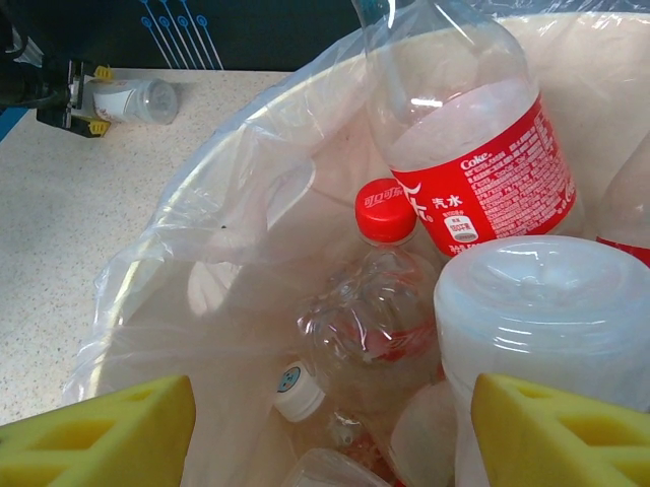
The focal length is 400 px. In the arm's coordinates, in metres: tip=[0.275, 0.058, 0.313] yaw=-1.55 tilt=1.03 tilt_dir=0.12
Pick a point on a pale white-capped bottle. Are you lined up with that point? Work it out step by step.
Pale white-capped bottle: at (548, 305)
Spot straight below the gripper: (391, 469)
Gap right in the picture ≈ 0.055 m
Gap up in the picture ≈ 0.021 m
Picture right, in the arm's axes = (cos(yaw), sin(yaw)) = (cos(-1.55), sin(-1.55)) = (0.021, -1.000)
Picture up, in the arm's axes = (-sin(yaw), cos(yaw)) = (1.000, 0.021)
Move = gap right × picture right + gap up × picture up = 0.055 × (0.021, -1.000) + 0.021 × (1.000, 0.021) = (0.022, -0.055) m
Goal = tip + move = (0.275, 0.058) + (0.022, -0.055) = (0.297, 0.003) m
Length of the move = √(0.022² + (-0.055)²) = 0.059 m
Lined up (within 0.02 m)? 0.059 ≥ 0.02, so no
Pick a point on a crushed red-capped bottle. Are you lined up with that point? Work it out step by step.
Crushed red-capped bottle: at (381, 294)
Spot straight below the gripper: (391, 469)
Gap right in the picture ≈ 0.011 m, ignoring height (the point only appears left of the landing spot because of the viewpoint)
Gap up in the picture ≈ 0.051 m
Picture right, in the arm's axes = (cos(yaw), sin(yaw)) = (cos(-1.55), sin(-1.55)) = (0.021, -1.000)
Picture up, in the arm's axes = (-sin(yaw), cos(yaw)) = (1.000, 0.021)
Move = gap right × picture right + gap up × picture up = 0.011 × (0.021, -1.000) + 0.051 × (1.000, 0.021) = (0.051, -0.010) m
Goal = tip + move = (0.275, 0.058) + (0.051, -0.010) = (0.326, 0.048) m
Length of the move = √(0.051² + (-0.010)²) = 0.052 m
Lined up (within 0.02 m)? 0.052 ≥ 0.02, so no
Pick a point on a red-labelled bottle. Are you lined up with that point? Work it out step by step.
Red-labelled bottle: at (477, 172)
Spot straight below the gripper: (391, 469)
Gap right in the picture ≈ 0.051 m
Gap up in the picture ≈ 0.076 m
Picture right, in the arm's axes = (cos(yaw), sin(yaw)) = (cos(-1.55), sin(-1.55)) = (0.021, -1.000)
Picture up, in the arm's axes = (-sin(yaw), cos(yaw)) = (1.000, 0.021)
Move = gap right × picture right + gap up × picture up = 0.051 × (0.021, -1.000) + 0.076 × (1.000, 0.021) = (0.077, -0.049) m
Goal = tip + move = (0.275, 0.058) + (0.077, -0.049) = (0.352, 0.009) m
Length of the move = √(0.077² + (-0.049)²) = 0.091 m
Lined up (within 0.02 m)? 0.091 ≥ 0.02, so no
